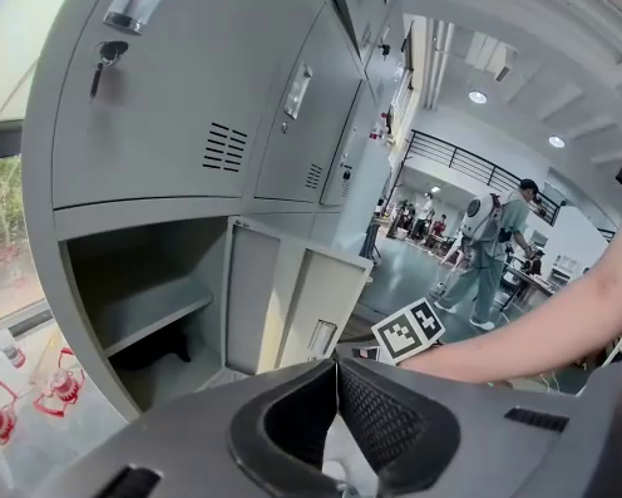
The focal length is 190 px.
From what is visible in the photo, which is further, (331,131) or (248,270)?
(331,131)

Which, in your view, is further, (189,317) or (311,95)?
(189,317)

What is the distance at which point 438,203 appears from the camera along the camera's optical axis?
480.1cm

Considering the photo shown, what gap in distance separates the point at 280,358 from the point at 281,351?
0.078ft

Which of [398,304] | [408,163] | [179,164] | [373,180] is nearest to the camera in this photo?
[179,164]

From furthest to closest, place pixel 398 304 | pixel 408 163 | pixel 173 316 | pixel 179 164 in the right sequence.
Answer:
pixel 408 163 > pixel 398 304 > pixel 173 316 > pixel 179 164

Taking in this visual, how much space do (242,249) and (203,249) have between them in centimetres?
11.8

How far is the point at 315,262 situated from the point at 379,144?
0.787 m

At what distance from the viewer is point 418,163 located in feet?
15.989

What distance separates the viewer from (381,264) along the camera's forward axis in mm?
2478

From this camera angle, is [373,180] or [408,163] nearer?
[373,180]

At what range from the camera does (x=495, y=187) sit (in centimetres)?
412.4

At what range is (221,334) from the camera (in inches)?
17.07

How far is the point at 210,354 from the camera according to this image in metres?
0.466

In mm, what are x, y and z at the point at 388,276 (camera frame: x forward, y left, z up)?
(2143, -928, -325)

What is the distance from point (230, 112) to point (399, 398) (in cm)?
33.7

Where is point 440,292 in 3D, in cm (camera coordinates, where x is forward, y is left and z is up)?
(215.6, -174.1, -56.7)

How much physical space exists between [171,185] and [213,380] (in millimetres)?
481

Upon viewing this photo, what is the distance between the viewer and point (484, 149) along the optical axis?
402.1 centimetres

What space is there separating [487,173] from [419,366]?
6.925 m

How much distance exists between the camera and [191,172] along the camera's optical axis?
0.224 meters

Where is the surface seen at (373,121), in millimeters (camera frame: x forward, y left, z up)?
(713, -252, 554)

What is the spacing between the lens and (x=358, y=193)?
3.084ft
